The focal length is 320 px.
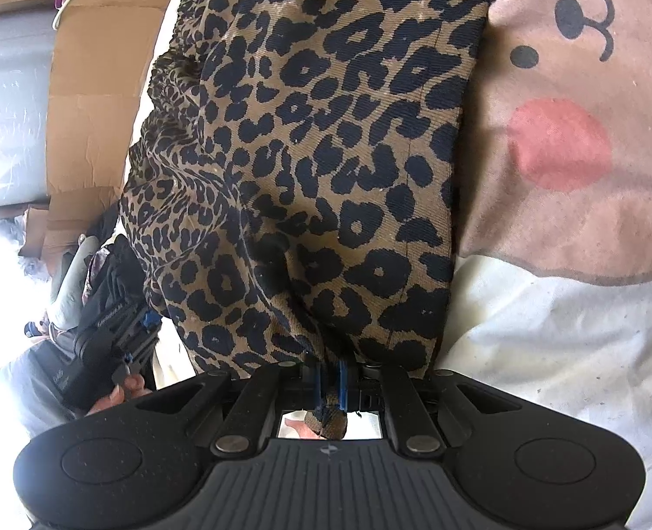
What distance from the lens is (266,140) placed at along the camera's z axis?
0.16 metres

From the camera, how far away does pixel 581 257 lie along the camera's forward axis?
3.39 inches

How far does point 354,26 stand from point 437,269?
10.6 cm

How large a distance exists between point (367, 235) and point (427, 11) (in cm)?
9.7

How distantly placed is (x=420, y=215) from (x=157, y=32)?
61.1 cm

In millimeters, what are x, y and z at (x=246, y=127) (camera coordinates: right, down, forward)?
(-45, -78, 168)

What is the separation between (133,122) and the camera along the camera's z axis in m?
0.58

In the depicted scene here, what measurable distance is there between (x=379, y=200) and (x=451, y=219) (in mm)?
28

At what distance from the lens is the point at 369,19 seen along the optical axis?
10.5 centimetres

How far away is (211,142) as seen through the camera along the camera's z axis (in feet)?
0.65

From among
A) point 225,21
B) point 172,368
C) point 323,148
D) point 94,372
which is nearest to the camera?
point 323,148

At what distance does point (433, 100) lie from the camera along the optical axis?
0.10 meters

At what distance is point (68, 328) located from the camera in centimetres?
62.1

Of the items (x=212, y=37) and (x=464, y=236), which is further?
(x=212, y=37)

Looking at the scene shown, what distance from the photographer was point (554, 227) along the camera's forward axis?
0.09 m

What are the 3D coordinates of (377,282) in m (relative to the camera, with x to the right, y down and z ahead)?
(0.020, 0.007, 0.126)

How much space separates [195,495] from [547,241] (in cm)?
12.3

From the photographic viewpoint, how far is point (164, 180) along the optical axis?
32.9cm

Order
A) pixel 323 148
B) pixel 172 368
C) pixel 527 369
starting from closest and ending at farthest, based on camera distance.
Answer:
pixel 527 369
pixel 323 148
pixel 172 368

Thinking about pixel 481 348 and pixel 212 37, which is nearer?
pixel 481 348

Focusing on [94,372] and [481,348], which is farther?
[94,372]

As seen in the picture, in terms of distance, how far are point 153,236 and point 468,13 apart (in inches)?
12.86

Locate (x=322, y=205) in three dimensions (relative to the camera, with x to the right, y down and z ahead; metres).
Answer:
(-0.001, -0.026, 0.140)
